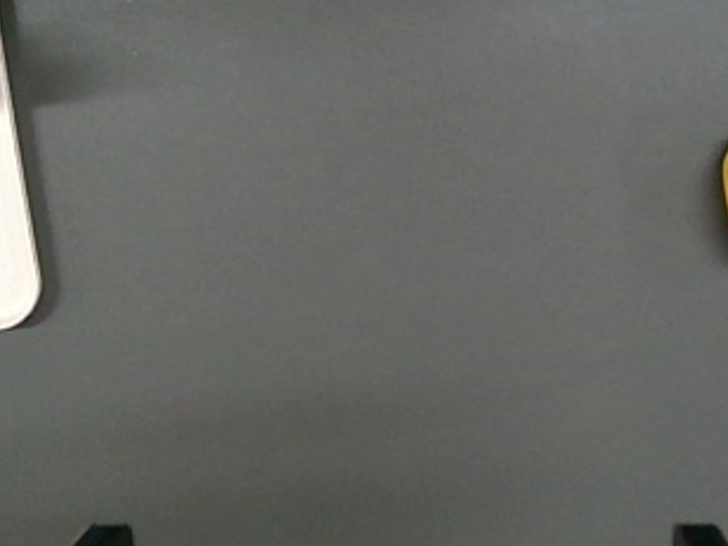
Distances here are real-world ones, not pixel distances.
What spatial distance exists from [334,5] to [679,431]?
368 millimetres

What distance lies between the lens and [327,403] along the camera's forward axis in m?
0.644

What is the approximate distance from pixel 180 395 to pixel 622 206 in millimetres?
333

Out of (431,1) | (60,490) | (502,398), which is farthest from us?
(60,490)

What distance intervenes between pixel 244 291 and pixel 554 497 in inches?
10.13

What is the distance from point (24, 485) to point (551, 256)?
415 millimetres

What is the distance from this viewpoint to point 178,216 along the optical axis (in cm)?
63.6

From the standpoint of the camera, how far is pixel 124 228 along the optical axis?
64.4 centimetres

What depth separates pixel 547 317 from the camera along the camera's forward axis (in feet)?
1.999

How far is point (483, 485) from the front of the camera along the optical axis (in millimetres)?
637

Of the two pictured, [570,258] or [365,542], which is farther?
[365,542]

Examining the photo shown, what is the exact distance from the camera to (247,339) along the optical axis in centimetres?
64.4

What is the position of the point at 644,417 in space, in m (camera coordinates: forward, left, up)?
(0.611, -0.191, -0.098)

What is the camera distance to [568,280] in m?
0.602

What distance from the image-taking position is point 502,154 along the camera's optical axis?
0.594 m

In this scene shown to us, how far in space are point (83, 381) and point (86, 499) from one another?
8.9 centimetres

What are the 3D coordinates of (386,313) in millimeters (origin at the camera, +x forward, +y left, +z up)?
(626, -16, -27)

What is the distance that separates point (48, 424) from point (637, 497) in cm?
42.0

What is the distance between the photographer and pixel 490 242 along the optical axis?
0.606 meters

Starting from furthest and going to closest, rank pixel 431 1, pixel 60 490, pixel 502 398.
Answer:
pixel 60 490 → pixel 502 398 → pixel 431 1

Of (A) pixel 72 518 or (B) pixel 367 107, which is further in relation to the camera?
(A) pixel 72 518

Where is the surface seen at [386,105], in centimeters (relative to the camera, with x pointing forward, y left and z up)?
(60.0, -1.6, 11.1)

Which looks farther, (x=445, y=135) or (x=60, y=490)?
(x=60, y=490)
